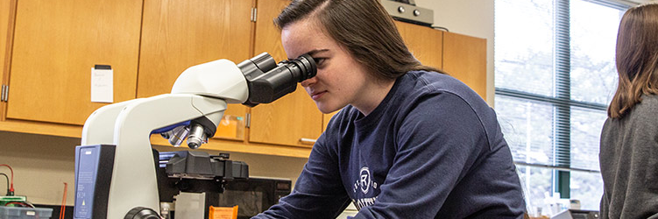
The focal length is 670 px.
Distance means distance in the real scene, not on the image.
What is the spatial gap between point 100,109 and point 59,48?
2083 mm

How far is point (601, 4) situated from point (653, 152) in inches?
173

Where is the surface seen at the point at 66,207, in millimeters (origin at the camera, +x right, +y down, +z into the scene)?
(-1276, 474, 3207)

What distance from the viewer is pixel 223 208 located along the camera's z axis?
3.16 m

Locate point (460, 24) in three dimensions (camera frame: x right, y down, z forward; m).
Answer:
(0.89, -0.57, 4.59)

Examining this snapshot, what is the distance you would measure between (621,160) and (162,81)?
2116mm

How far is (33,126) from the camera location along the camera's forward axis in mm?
2821

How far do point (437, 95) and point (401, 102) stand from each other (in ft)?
0.32

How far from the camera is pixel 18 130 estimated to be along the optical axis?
2786 millimetres

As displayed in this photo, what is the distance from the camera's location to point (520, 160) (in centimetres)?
478

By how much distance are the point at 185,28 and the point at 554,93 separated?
3.06m

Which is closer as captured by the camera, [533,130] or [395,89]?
[395,89]

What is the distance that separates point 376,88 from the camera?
1233mm

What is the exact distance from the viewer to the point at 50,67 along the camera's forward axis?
285 centimetres

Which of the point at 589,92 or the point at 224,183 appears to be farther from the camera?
the point at 589,92

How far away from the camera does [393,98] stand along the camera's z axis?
1.20m

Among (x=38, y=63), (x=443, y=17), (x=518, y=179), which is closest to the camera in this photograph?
(x=518, y=179)

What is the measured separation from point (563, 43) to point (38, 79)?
385 cm

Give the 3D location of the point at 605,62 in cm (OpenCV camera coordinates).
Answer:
(222, -37, 544)

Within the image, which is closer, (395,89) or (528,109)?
(395,89)

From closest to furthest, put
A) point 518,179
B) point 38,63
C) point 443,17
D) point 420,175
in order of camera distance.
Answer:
point 420,175
point 518,179
point 38,63
point 443,17

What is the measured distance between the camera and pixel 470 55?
13.3 ft

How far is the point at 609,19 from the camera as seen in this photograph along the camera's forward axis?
18.2ft
